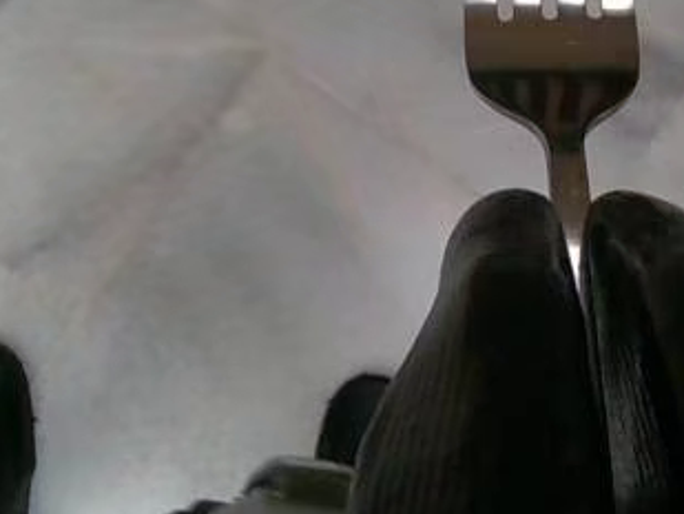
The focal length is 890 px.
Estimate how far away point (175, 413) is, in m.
0.633
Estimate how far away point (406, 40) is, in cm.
68.3
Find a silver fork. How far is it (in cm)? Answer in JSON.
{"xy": [558, 69], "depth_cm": 11.7}
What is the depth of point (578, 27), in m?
0.119
